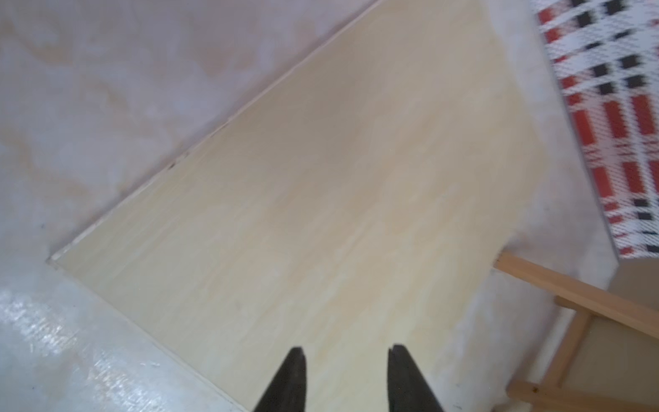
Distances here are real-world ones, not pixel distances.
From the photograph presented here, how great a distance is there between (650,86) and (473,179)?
12.74 inches

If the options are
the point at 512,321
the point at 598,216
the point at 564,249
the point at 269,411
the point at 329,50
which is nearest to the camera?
the point at 269,411

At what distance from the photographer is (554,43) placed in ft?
1.407

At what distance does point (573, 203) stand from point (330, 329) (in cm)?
45.2

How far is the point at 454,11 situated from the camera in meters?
0.318

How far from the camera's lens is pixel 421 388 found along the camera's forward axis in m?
0.073

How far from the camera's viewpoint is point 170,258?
0.201m

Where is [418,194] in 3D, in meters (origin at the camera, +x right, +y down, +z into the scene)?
(0.095, -0.011, 0.293)

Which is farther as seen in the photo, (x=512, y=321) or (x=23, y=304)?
(x=512, y=321)

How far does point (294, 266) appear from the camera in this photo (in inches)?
9.33

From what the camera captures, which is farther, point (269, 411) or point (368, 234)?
point (368, 234)

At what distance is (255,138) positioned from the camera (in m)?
0.225

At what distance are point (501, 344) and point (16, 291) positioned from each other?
1.509 feet

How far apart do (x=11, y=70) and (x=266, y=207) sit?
0.160m

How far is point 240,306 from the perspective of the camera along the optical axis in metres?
0.220

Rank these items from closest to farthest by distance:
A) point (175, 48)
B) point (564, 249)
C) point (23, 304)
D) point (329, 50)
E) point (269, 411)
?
point (269, 411) < point (23, 304) < point (175, 48) < point (329, 50) < point (564, 249)

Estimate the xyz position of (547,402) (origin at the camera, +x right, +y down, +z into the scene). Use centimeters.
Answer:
(25.6, 21.6, 31.9)

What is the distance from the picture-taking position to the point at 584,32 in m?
0.395

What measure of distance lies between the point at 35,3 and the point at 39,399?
0.215 meters

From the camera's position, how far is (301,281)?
240 mm

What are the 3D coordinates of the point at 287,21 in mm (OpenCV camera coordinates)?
(-34, -143, 236)

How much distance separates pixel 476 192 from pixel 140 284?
33.8 cm

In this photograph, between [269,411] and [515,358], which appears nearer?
[269,411]
